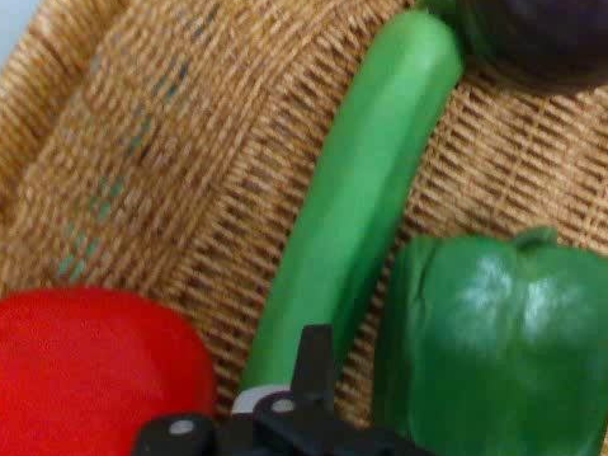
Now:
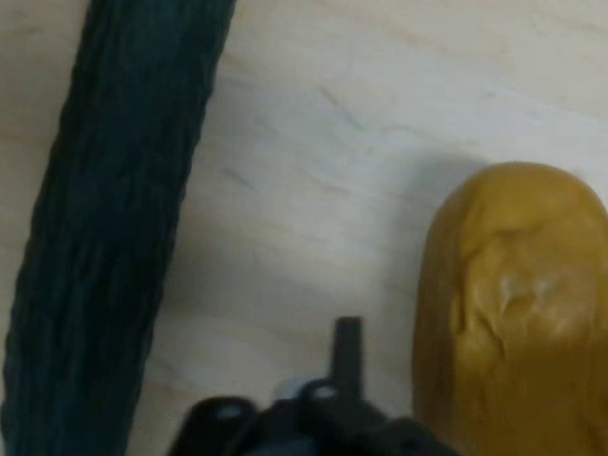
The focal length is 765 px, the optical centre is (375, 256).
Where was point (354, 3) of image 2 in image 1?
out of view
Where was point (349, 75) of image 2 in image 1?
out of view
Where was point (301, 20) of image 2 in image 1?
out of view
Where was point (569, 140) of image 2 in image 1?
out of view
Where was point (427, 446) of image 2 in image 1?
on the gripper
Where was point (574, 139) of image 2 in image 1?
out of view
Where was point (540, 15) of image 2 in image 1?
out of view
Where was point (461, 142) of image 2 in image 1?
out of view
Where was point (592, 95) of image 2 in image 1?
out of view
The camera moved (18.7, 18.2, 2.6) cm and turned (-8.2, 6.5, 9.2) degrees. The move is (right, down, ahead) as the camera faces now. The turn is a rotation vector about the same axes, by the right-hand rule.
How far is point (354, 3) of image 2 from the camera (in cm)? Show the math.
In image 1: out of view, so can't triangulate
Depth ≈ 21.8 cm
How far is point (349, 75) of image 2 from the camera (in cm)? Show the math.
In image 1: out of view, so can't triangulate
Depth ≈ 21.8 cm
